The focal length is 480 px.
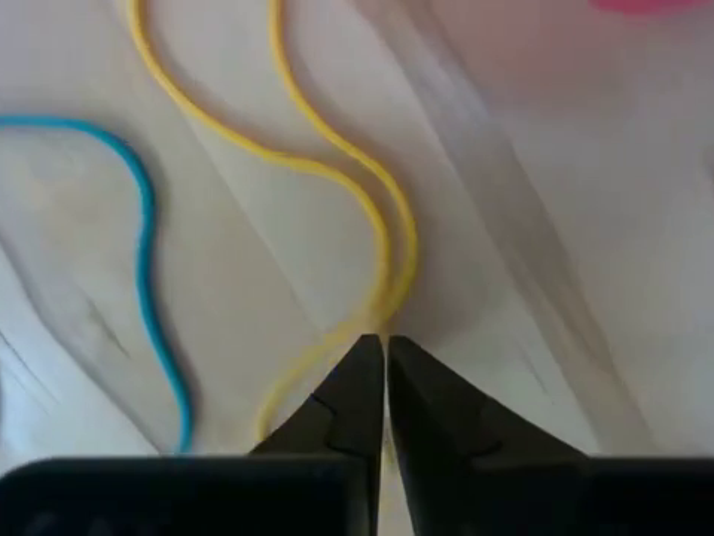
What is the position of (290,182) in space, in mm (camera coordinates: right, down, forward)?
(-15, -19, 107)

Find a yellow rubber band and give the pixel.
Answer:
(411, 246)

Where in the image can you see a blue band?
(11,122)

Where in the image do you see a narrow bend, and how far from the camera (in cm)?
(380,316), 11.3 cm

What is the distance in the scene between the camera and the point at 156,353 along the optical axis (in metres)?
0.12

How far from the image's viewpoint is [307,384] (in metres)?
0.12

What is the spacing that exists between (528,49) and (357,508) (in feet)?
0.32

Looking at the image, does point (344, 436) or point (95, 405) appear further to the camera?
point (95, 405)

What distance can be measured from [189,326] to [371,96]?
0.07 m

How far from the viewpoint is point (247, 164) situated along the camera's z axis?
4.22 inches

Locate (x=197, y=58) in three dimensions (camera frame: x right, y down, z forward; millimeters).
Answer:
(-35, -45, 103)

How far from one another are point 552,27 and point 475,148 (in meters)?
0.03

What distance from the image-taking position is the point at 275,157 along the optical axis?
10.6 centimetres

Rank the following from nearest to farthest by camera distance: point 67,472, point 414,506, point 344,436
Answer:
point 67,472, point 344,436, point 414,506

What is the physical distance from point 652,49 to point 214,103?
9.1 centimetres

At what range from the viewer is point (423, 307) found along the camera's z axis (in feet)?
0.37

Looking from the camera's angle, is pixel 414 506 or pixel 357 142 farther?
pixel 357 142

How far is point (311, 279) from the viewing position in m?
0.11

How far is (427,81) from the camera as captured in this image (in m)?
0.10

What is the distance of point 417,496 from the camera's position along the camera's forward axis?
81mm
